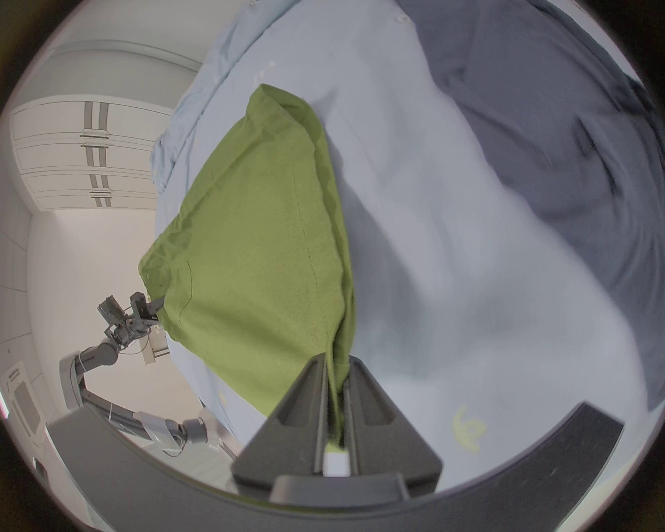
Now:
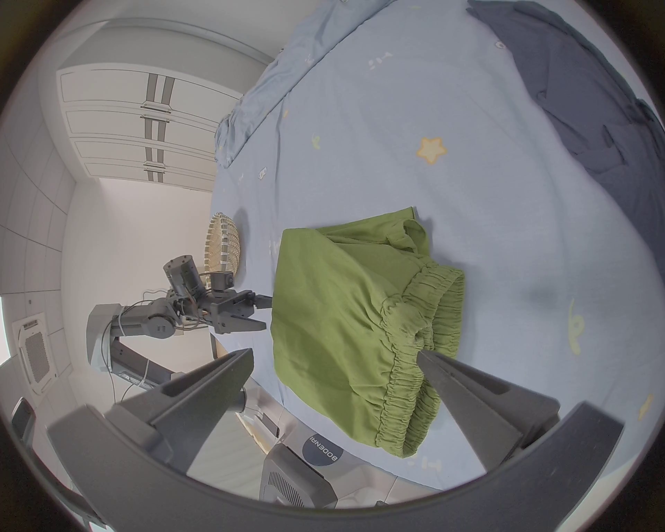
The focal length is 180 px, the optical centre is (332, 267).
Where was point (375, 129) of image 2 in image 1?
hidden
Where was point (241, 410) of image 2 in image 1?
[206, 441]
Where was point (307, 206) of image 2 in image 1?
hidden
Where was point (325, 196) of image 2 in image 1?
hidden
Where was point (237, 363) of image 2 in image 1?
on the gripper
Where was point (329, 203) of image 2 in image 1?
hidden
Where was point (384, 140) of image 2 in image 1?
hidden
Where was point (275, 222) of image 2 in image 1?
hidden
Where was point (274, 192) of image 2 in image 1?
hidden
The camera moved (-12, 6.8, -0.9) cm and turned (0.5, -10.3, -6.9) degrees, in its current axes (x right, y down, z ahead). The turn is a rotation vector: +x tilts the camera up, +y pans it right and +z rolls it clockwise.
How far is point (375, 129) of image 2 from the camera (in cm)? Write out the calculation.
In image 1: hidden, so can't triangulate
Estimated depth ≈ 21.6 cm
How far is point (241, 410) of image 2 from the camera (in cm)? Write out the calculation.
In image 1: (206, 441)
Lens distortion: too large to triangulate
Estimated depth ≈ 40.6 cm
